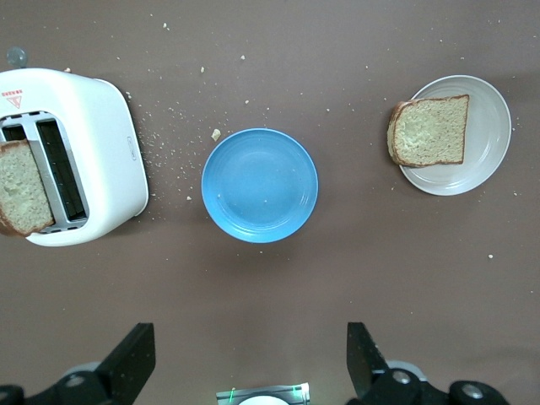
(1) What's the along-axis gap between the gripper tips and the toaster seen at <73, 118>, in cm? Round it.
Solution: 24 cm.
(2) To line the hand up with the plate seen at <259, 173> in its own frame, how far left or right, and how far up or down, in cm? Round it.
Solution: 1 cm left; 8 cm up.
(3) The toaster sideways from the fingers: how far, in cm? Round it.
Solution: 23 cm left.
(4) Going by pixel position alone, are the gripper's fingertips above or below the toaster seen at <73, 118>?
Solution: Below.
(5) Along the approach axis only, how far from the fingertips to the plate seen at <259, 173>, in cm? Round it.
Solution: 41 cm.
